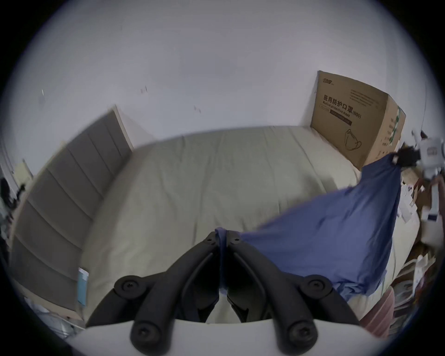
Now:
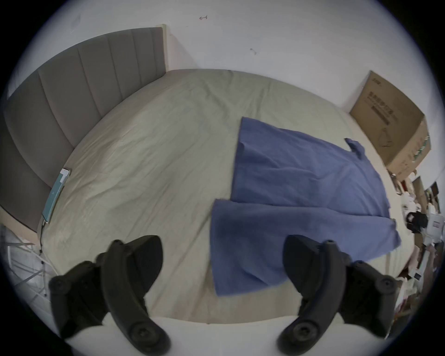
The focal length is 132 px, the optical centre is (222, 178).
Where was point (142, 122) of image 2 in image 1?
[123, 231]
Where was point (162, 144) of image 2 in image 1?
[140, 254]
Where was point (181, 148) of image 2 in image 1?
[152, 256]
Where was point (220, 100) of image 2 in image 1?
[172, 196]
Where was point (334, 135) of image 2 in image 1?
[284, 183]
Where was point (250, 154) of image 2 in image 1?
hidden
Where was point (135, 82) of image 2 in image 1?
[107, 178]
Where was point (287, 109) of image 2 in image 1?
[231, 178]
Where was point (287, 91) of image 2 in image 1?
[235, 144]
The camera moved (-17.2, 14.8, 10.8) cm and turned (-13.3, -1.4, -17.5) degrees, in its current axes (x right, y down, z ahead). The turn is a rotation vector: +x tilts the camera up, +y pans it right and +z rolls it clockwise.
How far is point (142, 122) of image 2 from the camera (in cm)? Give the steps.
In image 1: (123, 231)
Lens distortion: too large to triangulate
Depth by eye ≈ 30.3 cm
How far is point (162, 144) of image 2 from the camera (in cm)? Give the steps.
In image 1: (140, 254)
Lens distortion: too large to triangulate
Depth by eye ≈ 25.7 cm
